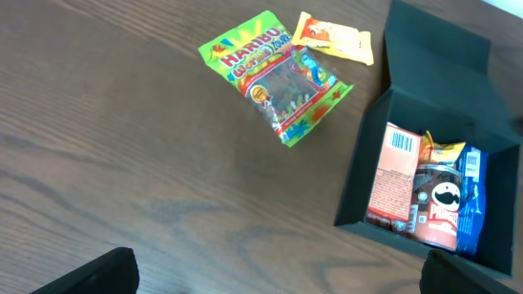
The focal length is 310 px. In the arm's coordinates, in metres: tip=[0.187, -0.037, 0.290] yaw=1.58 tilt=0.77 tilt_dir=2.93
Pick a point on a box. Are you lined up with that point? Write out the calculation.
Box: at (441, 99)
Going straight down, the gripper lands at: (225, 252)
Error right in the picture ≈ 0.274 m
Error up in the picture ≈ 0.200 m
Picture right, in the arm's axes = (cos(yaw), sin(yaw)) = (cos(1.58), sin(1.58)) = (-0.009, 1.000)
Picture up, in the arm's axes = (-sin(yaw), cos(yaw)) = (-1.000, -0.009)
Move = error right · picture right + error up · picture up = 0.274 · (-0.009, 1.000) + 0.200 · (-1.000, -0.009) = (-0.202, 0.272) m
Target = tip + move = (0.187, -0.037) + (-0.202, 0.272) = (-0.015, 0.235) m
Distance to move = √((-0.202)² + 0.272²) = 0.339 m
Lined up (within 0.02 m)? 0.339 ≥ 0.02, so no
